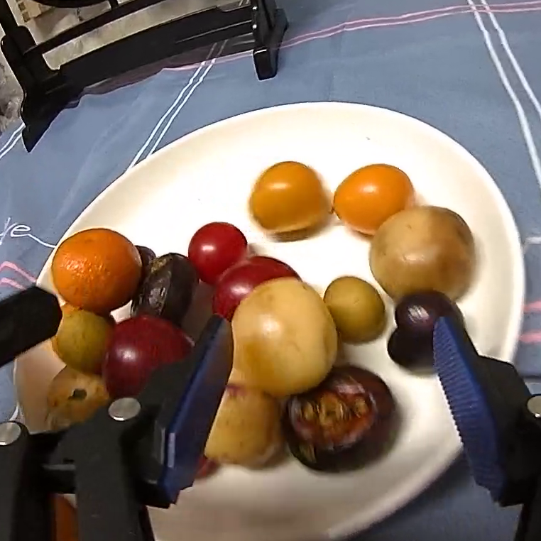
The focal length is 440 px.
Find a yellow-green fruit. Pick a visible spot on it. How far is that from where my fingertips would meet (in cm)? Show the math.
Where the fingertips would meet: at (340, 332), depth ≈ 12.9 cm
Yellow-green fruit: at (356, 304), depth ≈ 16.7 cm
Ahead = object depth - fingertip depth = 16.7 - 12.9 = 3.8 cm
Right of the fingertips ≈ 0.7 cm
Down from the fingertips ≈ -0.1 cm
Total distance = √(ahead² + right² + down²) = √(3.8² + 0.7² + (-0.1)²) = 3.9 cm
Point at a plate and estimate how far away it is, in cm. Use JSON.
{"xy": [237, 516], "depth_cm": 12.7}
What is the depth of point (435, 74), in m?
0.315
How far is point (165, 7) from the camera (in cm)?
106.3
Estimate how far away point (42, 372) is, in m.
0.175
